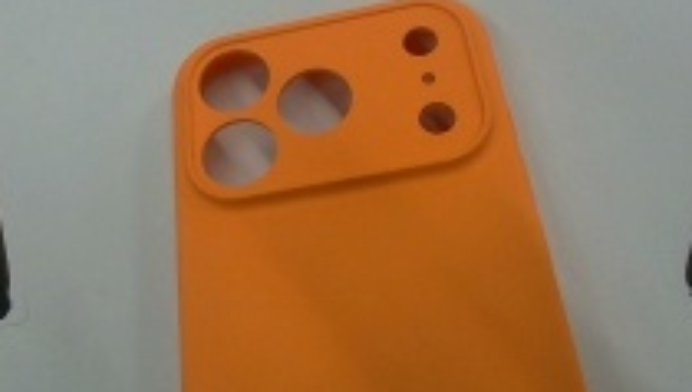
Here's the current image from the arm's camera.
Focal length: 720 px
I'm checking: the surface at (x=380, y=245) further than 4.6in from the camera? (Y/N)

Y.

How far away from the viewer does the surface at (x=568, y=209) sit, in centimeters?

14.9cm.

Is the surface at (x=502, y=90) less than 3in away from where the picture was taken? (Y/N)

N.

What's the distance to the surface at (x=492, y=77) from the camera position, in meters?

0.160m.

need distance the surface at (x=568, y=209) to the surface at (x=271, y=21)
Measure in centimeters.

8.6cm.

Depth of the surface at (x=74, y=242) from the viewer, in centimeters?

16.4cm.

